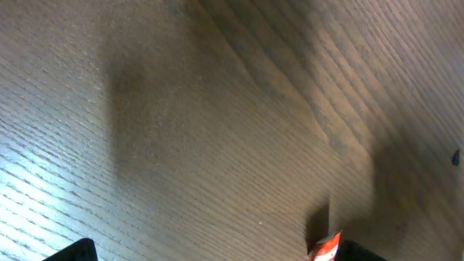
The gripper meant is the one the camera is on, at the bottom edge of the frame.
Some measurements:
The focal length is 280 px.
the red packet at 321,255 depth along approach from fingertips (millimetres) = 102
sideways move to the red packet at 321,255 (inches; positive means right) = 3.6
